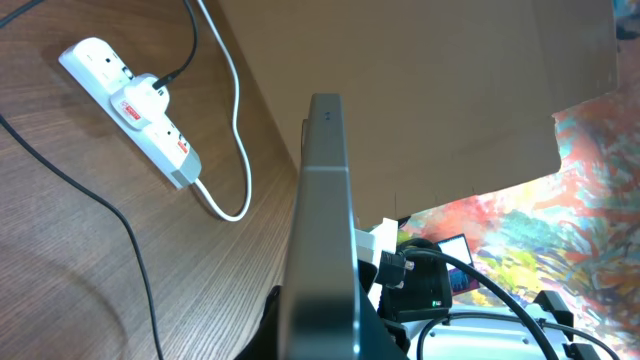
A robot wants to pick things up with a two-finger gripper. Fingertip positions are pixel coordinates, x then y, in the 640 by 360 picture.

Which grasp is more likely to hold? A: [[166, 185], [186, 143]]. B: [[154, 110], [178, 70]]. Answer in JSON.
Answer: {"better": "B", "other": "off_balance"}

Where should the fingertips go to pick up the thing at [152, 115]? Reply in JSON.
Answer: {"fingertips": [[153, 52], [188, 113]]}

